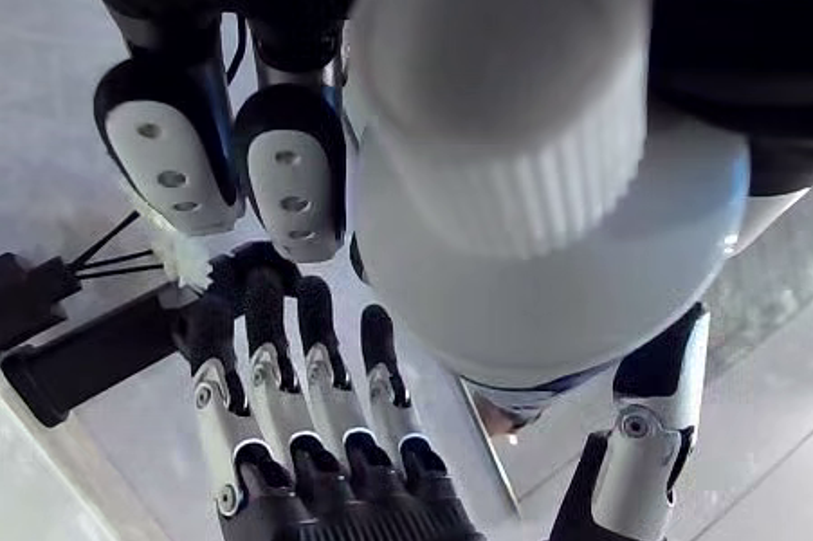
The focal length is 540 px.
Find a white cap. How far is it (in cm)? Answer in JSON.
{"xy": [498, 78], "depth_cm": 5.1}
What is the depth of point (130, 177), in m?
0.102
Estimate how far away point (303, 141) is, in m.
0.089
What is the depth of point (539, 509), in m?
0.570
